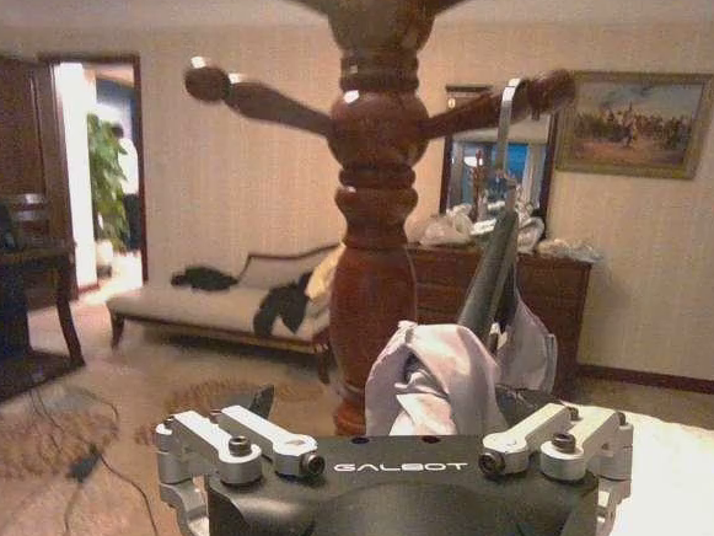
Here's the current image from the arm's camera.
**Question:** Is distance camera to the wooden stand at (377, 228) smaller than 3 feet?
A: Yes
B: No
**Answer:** A

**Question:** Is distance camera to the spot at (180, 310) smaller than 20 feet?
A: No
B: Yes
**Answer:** B

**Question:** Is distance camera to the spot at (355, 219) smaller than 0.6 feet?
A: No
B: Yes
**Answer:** A

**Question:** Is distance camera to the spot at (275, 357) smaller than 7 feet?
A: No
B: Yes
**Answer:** A

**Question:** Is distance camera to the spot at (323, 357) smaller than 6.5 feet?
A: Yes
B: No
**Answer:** B

